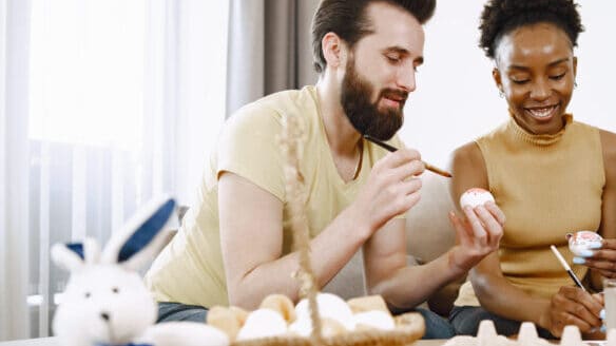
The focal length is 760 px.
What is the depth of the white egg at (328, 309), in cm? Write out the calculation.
Edge pixels: (295, 311), (351, 311)
Physical size ≈ 5.3 cm
Size in pixels = 351 - 295 = 56 px
Depth = focal length * physical size / size in pixels = 760 * 5.3 / 56 = 71.9 cm
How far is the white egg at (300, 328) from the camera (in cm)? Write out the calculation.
Edge pixels: (289, 327), (312, 327)
Physical size ≈ 2.0 cm
Size in pixels = 312 - 289 = 23 px
Depth = focal length * physical size / size in pixels = 760 * 2.0 / 23 = 66.1 cm
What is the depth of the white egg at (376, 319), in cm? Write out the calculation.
Edge pixels: (353, 316), (395, 323)
Physical size ≈ 3.9 cm
Size in pixels = sqrt((395 - 353)^2 + (323 - 316)^2) = 43 px
Depth = focal length * physical size / size in pixels = 760 * 3.9 / 43 = 68.9 cm
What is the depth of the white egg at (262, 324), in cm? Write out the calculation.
Edge pixels: (236, 335), (287, 328)
Physical size ≈ 4.5 cm
Size in pixels = sqrt((287 - 236)^2 + (335 - 328)^2) = 51 px
Depth = focal length * physical size / size in pixels = 760 * 4.5 / 51 = 67.1 cm
